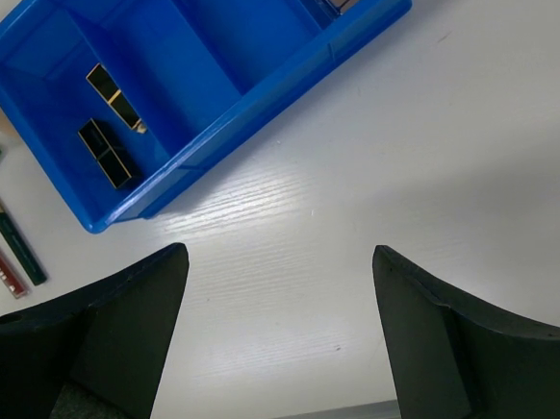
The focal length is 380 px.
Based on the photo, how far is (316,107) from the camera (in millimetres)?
359

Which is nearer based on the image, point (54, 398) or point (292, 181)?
point (54, 398)

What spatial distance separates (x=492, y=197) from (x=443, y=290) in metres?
0.28

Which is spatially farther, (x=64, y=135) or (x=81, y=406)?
(x=64, y=135)

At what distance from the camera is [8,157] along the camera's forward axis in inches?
17.17

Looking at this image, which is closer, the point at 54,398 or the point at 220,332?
the point at 54,398

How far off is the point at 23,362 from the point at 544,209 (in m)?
0.38

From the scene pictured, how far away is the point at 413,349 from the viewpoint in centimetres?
10.0

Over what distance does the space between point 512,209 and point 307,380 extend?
25.6cm

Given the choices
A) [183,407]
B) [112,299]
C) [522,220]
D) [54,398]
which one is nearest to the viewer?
[54,398]

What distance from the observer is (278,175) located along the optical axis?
0.37 metres

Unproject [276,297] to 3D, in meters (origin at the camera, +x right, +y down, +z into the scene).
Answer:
(-0.003, 0.089, 0.382)

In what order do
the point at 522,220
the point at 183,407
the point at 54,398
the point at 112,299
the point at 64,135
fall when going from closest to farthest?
the point at 54,398, the point at 112,299, the point at 522,220, the point at 64,135, the point at 183,407

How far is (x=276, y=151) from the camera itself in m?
0.37

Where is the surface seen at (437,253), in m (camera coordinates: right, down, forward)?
(0.146, 0.041, 0.346)

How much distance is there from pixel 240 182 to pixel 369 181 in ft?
0.42

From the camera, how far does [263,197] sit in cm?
37.7

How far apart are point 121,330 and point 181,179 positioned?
0.919 ft

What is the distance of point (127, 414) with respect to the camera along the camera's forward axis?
0.330ft

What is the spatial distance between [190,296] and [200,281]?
2.0cm

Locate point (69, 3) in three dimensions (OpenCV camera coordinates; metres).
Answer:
(-0.188, -0.184, 0.338)

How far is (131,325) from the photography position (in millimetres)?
102

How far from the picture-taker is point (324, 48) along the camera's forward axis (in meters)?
0.28
